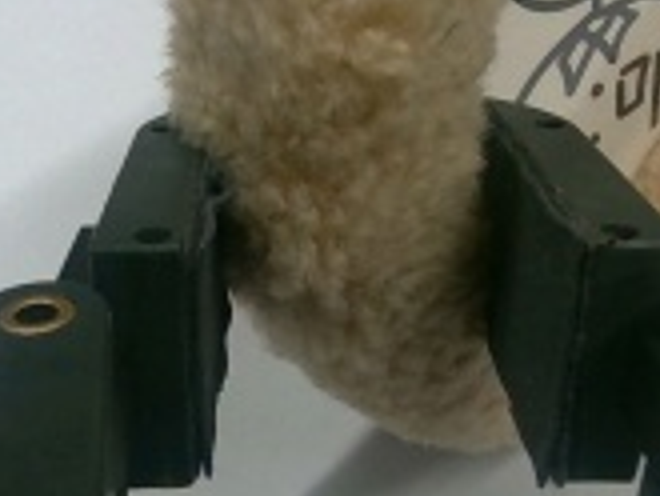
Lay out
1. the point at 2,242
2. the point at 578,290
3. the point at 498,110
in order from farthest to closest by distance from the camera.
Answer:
1. the point at 2,242
2. the point at 498,110
3. the point at 578,290

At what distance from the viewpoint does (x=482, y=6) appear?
85mm

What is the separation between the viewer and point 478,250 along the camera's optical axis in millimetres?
99

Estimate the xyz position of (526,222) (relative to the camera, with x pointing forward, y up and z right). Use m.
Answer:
(0.090, 0.003, 0.020)

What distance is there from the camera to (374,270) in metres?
0.095

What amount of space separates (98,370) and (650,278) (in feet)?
0.159

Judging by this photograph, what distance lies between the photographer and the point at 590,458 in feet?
0.280

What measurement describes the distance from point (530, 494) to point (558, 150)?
68 mm

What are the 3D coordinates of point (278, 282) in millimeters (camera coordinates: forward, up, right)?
(96, -4, -6)

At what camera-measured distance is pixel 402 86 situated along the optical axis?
0.086 metres

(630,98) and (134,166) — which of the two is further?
(630,98)

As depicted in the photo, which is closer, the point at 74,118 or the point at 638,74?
the point at 638,74

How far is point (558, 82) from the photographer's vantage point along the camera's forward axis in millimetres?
117

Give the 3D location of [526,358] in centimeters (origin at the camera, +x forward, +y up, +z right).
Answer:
(9.0, -1.1, 2.0)

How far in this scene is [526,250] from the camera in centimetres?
9.0

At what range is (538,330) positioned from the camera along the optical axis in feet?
0.286

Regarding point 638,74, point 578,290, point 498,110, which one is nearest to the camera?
point 578,290

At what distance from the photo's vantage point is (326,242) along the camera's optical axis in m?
0.093

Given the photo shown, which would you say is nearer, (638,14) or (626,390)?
(626,390)

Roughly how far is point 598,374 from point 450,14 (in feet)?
0.121

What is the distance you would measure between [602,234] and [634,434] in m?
0.020

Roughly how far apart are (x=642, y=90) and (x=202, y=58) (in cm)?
7.3

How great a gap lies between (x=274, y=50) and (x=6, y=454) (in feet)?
0.152
